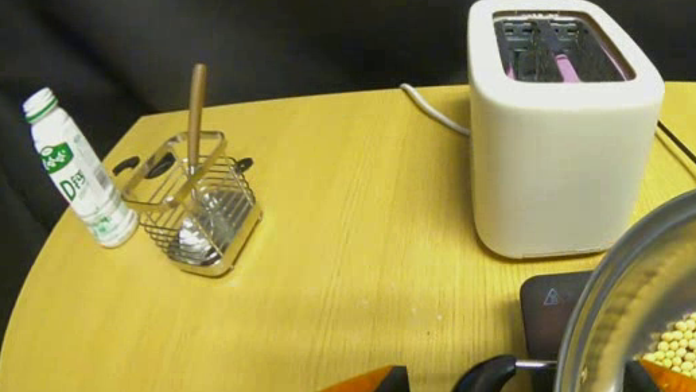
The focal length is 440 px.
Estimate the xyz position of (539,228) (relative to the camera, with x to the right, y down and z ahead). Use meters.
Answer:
(0.134, 0.027, 0.287)

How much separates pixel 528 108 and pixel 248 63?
1.914ft

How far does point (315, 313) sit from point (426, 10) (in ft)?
1.669

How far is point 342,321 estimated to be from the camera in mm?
325

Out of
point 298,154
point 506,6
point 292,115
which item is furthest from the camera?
point 292,115

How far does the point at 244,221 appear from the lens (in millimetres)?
414

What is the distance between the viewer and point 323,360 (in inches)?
11.92

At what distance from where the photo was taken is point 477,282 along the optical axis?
31.9 cm

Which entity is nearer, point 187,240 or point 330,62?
point 187,240

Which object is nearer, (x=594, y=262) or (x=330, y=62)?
(x=594, y=262)

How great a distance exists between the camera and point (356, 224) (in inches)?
15.80

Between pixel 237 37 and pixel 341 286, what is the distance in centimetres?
51.3

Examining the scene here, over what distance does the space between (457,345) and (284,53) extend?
0.577m

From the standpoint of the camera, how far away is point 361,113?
0.550 m

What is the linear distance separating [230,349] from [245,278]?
0.078 meters

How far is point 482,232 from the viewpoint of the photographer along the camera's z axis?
324 millimetres

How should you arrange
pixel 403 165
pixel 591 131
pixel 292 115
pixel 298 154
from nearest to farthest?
1. pixel 591 131
2. pixel 403 165
3. pixel 298 154
4. pixel 292 115

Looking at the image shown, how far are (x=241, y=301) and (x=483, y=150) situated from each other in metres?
0.248

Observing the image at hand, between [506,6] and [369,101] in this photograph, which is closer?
[506,6]

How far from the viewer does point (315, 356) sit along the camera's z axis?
30.8cm

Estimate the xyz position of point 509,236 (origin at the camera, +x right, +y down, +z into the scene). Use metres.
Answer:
(0.116, 0.034, 0.302)

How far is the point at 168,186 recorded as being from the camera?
385 millimetres

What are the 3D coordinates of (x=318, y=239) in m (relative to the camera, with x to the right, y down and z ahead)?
(-0.029, 0.044, 0.398)
